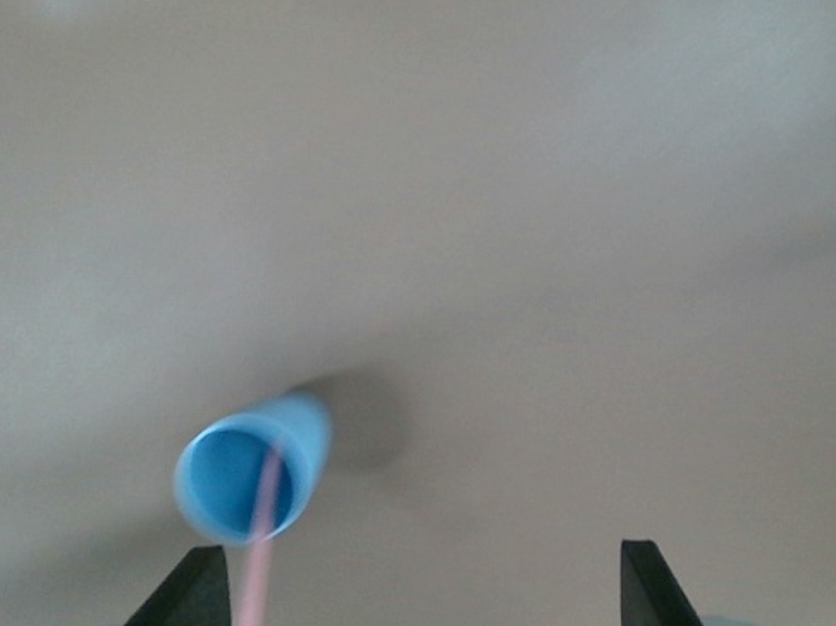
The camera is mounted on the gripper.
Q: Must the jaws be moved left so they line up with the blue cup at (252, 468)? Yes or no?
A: yes
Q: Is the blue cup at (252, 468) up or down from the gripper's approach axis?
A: down
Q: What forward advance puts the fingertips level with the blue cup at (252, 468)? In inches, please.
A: 12.7 in
